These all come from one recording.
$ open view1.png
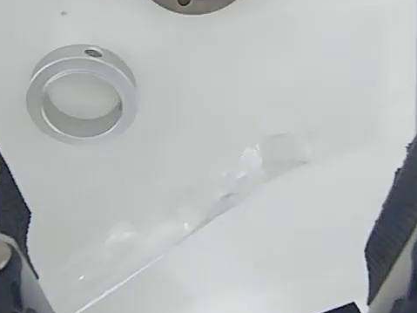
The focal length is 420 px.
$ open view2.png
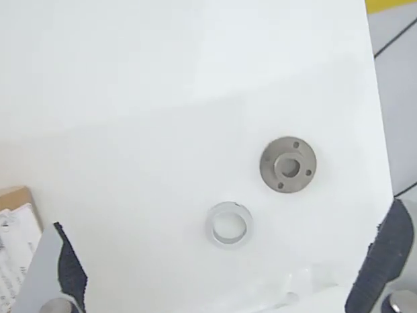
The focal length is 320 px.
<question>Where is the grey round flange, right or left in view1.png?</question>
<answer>left</answer>
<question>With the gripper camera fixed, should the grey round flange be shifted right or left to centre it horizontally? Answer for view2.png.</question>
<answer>left</answer>
